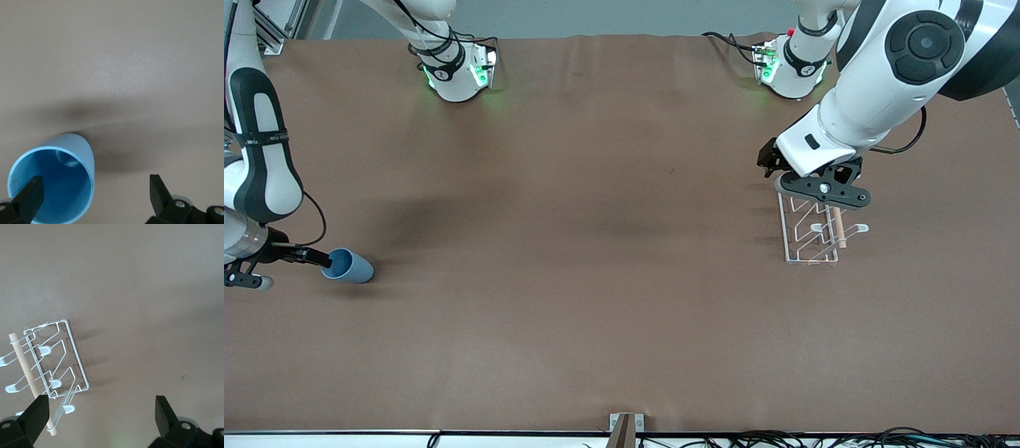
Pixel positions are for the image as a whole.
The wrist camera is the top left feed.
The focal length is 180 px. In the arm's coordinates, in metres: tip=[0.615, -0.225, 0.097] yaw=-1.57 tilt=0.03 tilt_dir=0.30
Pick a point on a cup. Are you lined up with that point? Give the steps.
Cup: pixel (51, 186)
Where the gripper would land: (101, 146)
Gap right in the image ≈ -0.061 m
Gap up in the image ≈ -0.036 m
Image right, in the arm's axes = (cos(yaw), sin(yaw)) = (cos(-1.57), sin(-1.57)) = (0.001, -1.000)
Image up, in the arm's axes = (-sin(yaw), cos(yaw)) = (1.000, 0.001)
Move = gap right × image right + gap up × image up = -0.061 × (0.001, -1.000) + (-0.036) × (1.000, 0.001) = (-0.036, 0.061) m
Target = tip + move = (0.615, -0.225) + (-0.036, 0.061) = (0.579, -0.164) m
Distance to move = √((-0.036)² + 0.061²) = 0.071 m
Lined up (within 0.02 m)? 0.071 ≥ 0.02, so no
